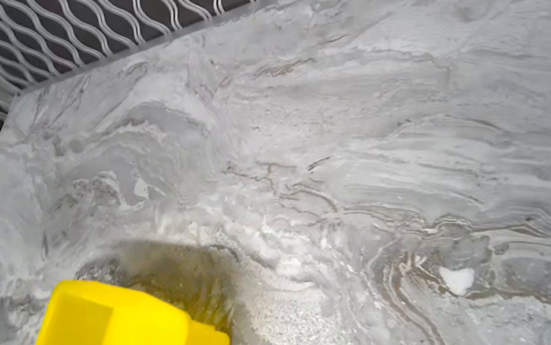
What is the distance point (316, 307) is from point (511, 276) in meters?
0.138

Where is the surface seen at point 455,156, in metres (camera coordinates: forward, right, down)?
(0.308, 0.137, -0.011)

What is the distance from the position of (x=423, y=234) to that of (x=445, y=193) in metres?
0.034

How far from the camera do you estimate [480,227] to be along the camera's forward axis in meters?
0.281

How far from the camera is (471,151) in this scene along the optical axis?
0.304m

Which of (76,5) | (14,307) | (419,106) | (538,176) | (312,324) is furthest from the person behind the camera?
(76,5)

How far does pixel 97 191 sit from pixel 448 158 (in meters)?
0.433

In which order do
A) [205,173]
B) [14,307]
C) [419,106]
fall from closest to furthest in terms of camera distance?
[419,106] < [205,173] < [14,307]

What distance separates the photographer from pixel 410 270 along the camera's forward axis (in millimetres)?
292

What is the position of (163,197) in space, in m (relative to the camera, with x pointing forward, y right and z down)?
(0.450, -0.133, 0.028)

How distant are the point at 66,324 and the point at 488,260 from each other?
0.375 meters

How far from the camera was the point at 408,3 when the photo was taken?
0.383 metres

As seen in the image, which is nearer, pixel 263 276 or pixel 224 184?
pixel 263 276

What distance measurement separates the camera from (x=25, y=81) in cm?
79.8

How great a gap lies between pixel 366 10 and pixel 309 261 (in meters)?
0.243

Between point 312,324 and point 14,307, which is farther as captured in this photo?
point 14,307

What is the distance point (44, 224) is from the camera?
1.810 feet

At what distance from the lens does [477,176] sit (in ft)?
0.967

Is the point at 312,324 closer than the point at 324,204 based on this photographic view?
Yes

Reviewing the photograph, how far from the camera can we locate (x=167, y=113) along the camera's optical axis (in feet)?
1.652

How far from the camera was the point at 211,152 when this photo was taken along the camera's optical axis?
1.437 ft

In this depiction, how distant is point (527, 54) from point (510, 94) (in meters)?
0.033

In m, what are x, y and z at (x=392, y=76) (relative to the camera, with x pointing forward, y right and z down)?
(0.361, 0.104, -0.080)
